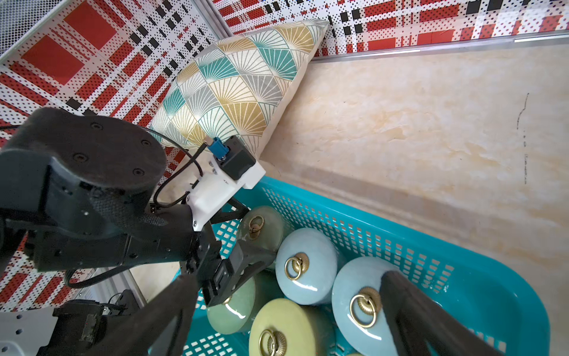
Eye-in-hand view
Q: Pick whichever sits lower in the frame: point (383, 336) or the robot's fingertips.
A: point (383, 336)
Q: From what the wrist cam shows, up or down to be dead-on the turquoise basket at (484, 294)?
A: down
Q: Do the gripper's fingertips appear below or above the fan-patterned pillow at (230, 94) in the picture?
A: below
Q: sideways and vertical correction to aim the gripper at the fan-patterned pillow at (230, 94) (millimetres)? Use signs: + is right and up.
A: -120, 43
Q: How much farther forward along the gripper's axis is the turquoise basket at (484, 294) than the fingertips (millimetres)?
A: 48
